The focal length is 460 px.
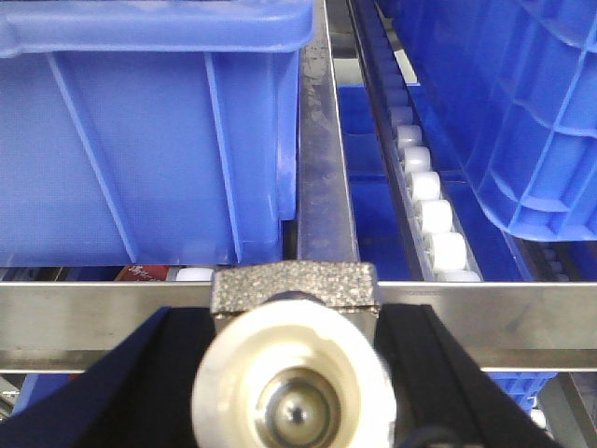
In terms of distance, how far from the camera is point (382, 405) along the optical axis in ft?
0.249

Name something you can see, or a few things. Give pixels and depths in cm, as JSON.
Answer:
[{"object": "white round valve", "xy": [294, 397], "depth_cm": 8.2}, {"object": "steel bar", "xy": [504, 309], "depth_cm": 26.8}]

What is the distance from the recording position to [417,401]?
0.244ft

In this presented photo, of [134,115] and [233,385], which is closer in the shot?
[233,385]

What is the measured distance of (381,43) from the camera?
0.540 metres

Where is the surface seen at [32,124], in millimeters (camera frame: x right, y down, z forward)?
(-127, -39, 230)

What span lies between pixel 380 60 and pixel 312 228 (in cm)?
30.2

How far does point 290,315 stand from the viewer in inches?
3.27

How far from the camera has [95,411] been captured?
6.8 cm

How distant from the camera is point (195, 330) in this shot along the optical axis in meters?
0.095

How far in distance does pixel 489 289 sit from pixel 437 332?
0.628ft

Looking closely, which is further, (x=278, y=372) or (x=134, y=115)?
(x=134, y=115)

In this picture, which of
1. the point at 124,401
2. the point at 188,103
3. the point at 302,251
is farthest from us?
the point at 302,251

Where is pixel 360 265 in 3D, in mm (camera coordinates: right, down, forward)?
(16, 14, 102)

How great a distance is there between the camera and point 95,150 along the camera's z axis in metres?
0.236

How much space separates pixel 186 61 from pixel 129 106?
40 millimetres

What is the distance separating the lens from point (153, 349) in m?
0.090

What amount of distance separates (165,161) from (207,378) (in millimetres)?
182
